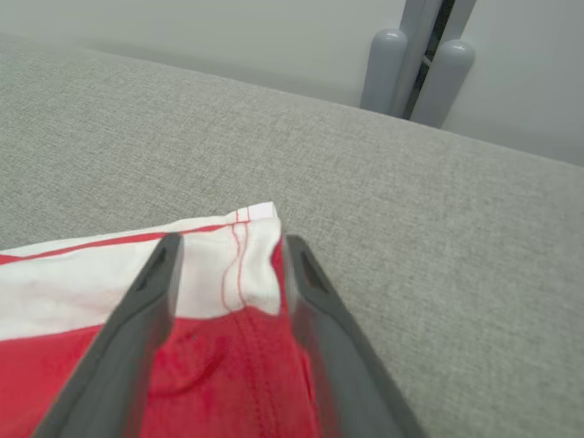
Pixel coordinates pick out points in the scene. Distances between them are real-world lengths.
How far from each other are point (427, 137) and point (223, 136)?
0.11 m

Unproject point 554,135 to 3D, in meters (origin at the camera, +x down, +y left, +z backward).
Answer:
(-0.097, -0.302, -0.447)

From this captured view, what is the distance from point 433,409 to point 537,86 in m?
0.41

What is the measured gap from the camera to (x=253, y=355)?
0.399ft

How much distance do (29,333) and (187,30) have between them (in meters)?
0.54

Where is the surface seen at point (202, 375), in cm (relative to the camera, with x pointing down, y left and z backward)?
(5.5, 3.1, -11.6)

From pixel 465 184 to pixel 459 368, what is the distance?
0.09 metres

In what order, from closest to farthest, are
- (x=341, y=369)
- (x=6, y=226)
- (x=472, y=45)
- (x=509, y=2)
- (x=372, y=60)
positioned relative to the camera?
(x=341, y=369) < (x=6, y=226) < (x=509, y=2) < (x=472, y=45) < (x=372, y=60)

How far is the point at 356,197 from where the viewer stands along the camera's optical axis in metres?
0.17

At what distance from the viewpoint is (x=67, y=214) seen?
15.8 cm

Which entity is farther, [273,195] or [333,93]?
[333,93]

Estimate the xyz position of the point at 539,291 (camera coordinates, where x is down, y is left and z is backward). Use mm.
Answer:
(28, -94, -146)

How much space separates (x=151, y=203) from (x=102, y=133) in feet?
0.22

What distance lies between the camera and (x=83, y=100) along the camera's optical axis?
0.21 metres

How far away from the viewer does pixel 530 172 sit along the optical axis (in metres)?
0.18

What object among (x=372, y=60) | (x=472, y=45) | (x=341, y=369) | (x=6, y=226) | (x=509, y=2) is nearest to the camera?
(x=341, y=369)

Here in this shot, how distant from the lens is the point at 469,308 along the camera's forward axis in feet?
0.46

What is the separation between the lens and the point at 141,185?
16.9 cm

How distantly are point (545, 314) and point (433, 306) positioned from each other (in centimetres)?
4.1

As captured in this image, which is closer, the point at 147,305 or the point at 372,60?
the point at 147,305

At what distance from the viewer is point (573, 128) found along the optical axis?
43.0 cm

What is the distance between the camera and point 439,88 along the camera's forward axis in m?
0.45

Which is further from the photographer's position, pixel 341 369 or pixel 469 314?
pixel 469 314
